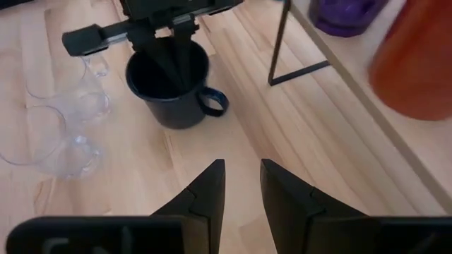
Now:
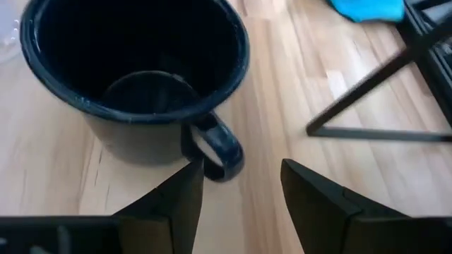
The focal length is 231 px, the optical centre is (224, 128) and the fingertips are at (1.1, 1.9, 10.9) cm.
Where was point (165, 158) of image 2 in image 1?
[197, 119]
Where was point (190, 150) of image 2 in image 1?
[206, 109]
